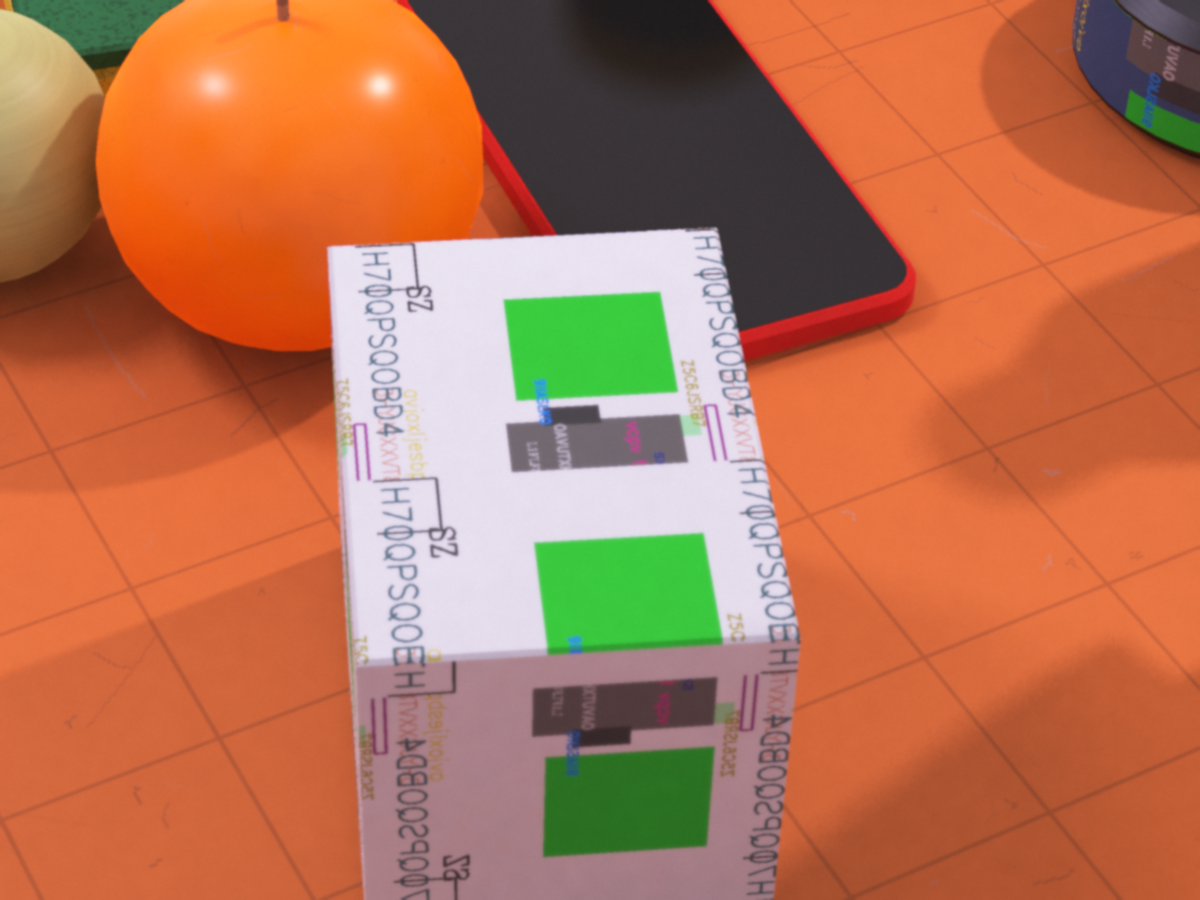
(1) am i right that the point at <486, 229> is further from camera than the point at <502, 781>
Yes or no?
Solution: yes
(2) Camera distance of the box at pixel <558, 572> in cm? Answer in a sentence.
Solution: The box at pixel <558, 572> lies at roughly 49.7cm from the camera.
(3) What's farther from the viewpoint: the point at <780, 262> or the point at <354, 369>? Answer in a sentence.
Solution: When the point at <780, 262> and the point at <354, 369> are compared by camera distance, the farther is the point at <780, 262>.
